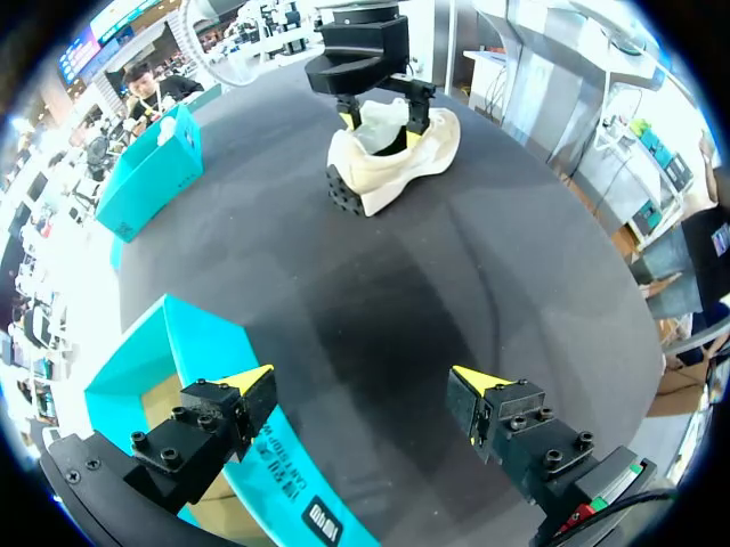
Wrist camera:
Question: Could you figure out which of point [307, 230] and point [444, 100] is farther away? Tell me briefly.
Answer: point [444, 100]

Question: Say whether point [301, 318] is located less than 60 centimetres from the camera that shot this.
Answer: Yes.

Question: Which has the larger distance to the camera, point [443, 291] or point [476, 111]? Answer in a sentence.
Answer: Point [476, 111] is further away.

Question: How much distance lies between point [443, 291] and point [476, 111], point to point (centimetres)? Tell me briefly.
Answer: About 138.1 centimetres apart.

Question: the depth at point [299, 357] (centimetres)? Tell me briefly.
Answer: Depth: 27.8 centimetres.

